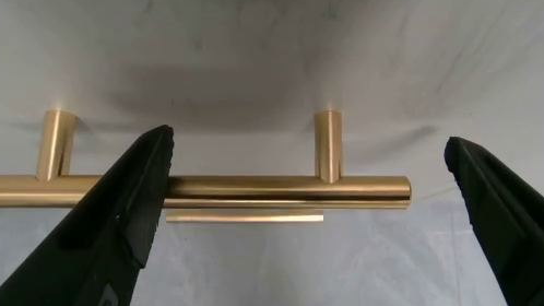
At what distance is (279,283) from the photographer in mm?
500

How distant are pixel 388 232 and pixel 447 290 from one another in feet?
0.365

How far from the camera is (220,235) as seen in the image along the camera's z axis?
0.521m

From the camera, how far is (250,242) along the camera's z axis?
51.6 centimetres

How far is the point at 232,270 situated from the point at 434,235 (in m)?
0.294

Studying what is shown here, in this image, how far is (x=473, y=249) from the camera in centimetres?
49.6

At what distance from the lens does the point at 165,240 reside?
522 millimetres

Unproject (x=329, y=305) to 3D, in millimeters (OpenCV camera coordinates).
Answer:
(79, 211, 490)

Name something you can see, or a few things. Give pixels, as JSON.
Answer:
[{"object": "gold handle", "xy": [267, 188]}]

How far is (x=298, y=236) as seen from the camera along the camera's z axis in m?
0.514

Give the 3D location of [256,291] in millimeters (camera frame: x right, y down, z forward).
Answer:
(-22, 193, 500)

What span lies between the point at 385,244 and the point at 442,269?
0.286 ft

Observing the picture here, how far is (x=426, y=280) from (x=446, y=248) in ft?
0.176

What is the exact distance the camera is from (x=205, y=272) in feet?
1.671

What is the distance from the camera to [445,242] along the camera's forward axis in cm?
50.1
